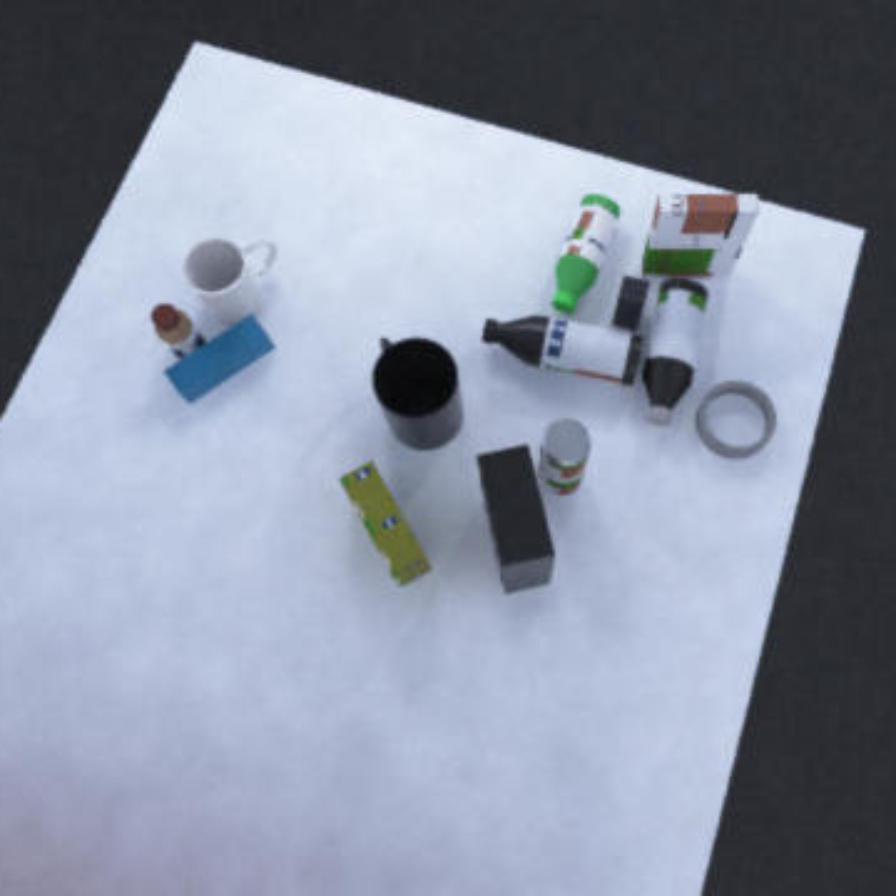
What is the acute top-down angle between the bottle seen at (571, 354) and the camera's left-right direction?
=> 14 deg
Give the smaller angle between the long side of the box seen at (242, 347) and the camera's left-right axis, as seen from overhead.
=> 36 deg
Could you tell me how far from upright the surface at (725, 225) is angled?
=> 1 deg
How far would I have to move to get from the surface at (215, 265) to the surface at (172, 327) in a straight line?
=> 11 cm
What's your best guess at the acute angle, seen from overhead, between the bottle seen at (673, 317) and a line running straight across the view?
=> 76 deg
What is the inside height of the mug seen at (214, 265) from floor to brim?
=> 9 cm
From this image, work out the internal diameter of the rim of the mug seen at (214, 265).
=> 7 cm
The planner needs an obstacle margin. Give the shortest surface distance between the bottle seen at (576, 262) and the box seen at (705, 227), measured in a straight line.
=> 4 cm
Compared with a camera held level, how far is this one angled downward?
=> 72 deg
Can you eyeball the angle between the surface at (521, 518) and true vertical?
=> 90 deg
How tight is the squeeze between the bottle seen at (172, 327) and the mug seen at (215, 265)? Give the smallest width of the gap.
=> 2 cm
